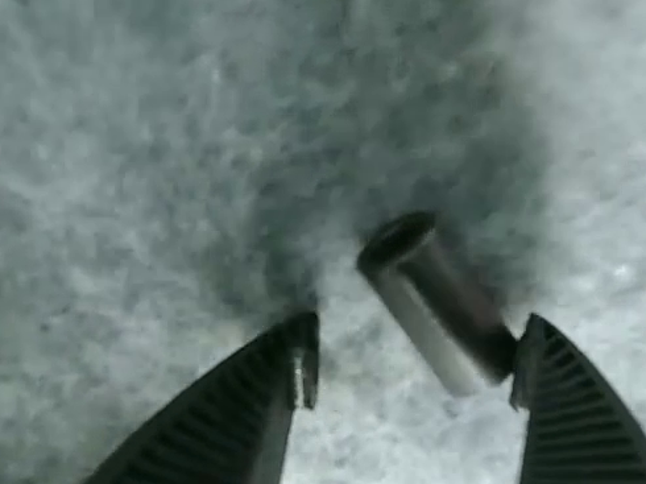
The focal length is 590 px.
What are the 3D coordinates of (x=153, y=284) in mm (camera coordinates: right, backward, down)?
(-36, -130, 9)

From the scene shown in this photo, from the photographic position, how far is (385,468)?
148mm

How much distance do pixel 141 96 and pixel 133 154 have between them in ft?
0.038

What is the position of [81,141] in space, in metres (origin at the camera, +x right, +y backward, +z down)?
(-0.048, -0.121, -0.020)

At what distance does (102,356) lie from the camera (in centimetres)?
13.3

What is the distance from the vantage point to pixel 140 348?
0.133 m

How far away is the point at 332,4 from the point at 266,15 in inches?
0.53

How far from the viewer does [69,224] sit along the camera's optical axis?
0.410ft

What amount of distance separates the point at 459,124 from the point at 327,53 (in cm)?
3.3

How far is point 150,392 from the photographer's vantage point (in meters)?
0.137

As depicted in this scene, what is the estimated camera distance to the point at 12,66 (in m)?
0.116

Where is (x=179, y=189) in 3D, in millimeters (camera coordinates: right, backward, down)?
(-30, -125, -11)

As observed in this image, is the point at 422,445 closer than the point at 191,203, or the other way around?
the point at 191,203

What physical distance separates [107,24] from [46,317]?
0.061 metres

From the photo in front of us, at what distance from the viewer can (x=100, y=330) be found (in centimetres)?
13.1

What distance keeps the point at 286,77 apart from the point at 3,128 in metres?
0.055

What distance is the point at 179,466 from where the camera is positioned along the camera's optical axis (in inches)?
3.45

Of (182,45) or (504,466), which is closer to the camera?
(182,45)

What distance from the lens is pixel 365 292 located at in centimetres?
13.6

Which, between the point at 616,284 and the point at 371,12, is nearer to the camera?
the point at 371,12
